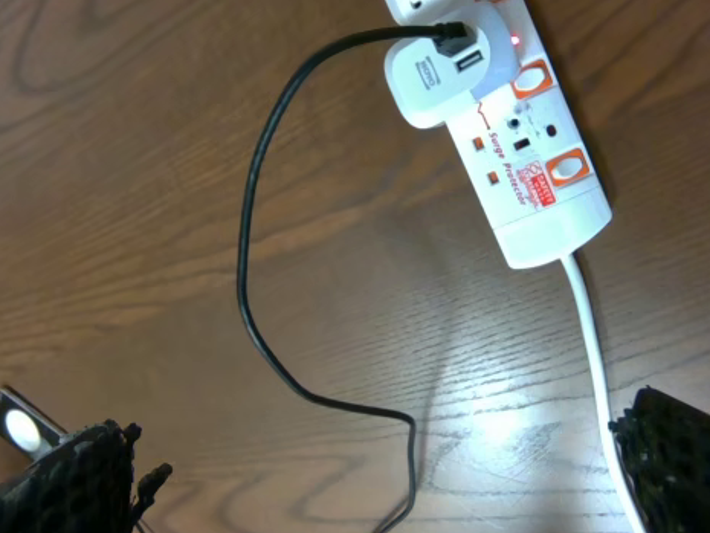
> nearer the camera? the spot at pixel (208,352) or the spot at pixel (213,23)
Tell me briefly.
The spot at pixel (213,23), I think.
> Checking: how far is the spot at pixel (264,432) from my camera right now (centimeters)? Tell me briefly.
Looks like 45.2 centimetres.
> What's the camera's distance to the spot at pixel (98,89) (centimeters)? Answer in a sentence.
I'd estimate 42.4 centimetres.
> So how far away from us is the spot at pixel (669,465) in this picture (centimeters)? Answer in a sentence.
The camera is 7.5 centimetres from the spot at pixel (669,465).
